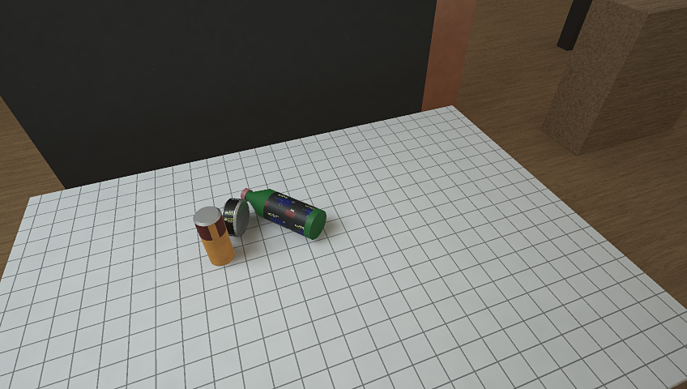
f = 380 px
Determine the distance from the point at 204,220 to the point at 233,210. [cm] 9.8
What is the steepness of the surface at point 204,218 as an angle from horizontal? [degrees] 1
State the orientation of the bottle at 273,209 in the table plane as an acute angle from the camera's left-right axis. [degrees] 30
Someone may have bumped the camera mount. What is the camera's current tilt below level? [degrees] 43
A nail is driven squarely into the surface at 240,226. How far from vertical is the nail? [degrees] 90
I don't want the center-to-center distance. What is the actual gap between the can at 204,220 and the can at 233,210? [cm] 1.2
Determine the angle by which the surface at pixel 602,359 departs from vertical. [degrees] 90
